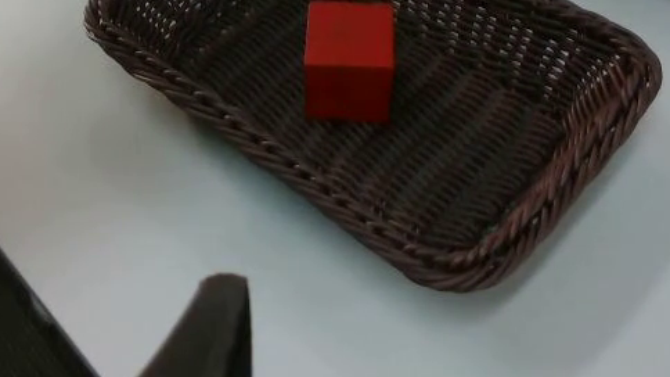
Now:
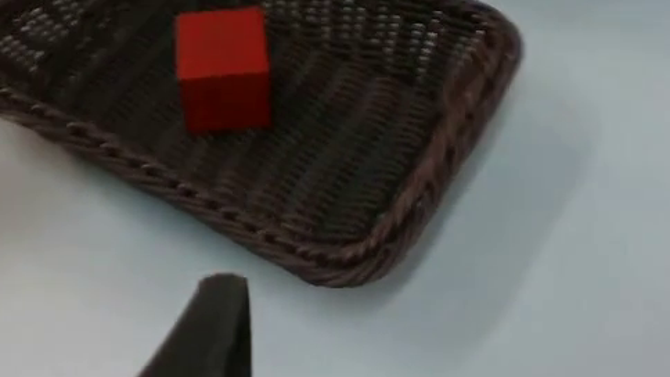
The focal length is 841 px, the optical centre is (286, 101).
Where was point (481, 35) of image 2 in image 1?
[617, 60]
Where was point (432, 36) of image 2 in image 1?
[564, 55]
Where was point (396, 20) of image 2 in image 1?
[528, 34]
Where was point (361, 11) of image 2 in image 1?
[493, 21]
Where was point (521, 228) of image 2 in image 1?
[634, 260]
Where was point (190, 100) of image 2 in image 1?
[313, 86]
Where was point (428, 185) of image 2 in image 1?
[547, 203]
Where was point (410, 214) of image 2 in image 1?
[525, 229]
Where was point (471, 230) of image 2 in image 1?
[581, 255]
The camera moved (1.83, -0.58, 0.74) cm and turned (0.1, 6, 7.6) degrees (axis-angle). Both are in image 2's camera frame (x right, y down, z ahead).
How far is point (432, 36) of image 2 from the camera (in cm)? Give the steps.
In image 1: (564, 55)
Lens distortion: small
Corrected for the turn = (564, 55) rotated by (-0.1, -6, -7.6) degrees = (461, 28)
Parallax in x = 461 - 432 = 29 px
Pixels from centre = 461 - 286 = 175 px
Depth = (focal length * move right - pixels from centre * move ahead) / parallax = (841 * 1.83 - 175 * 0.74) / 29 = (1539.03 - 129.5) / 29 = 1409.53 / 29 = 48.6 cm
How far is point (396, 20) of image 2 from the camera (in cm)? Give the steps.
In image 1: (528, 34)
Lens distortion: small
Corrected for the turn = (528, 34) rotated by (-0.1, -6, -7.6) degrees = (425, 12)
Parallax in x = 425 - 396 = 29 px
Pixels from centre = 425 - 286 = 139 px
Depth = (focal length * move right - pixels from centre * move ahead) / parallax = (841 * 1.83 - 139 * 0.74) / 29 = (1539.03 - 102.86) / 29 = 1436.17 / 29 = 49.5 cm
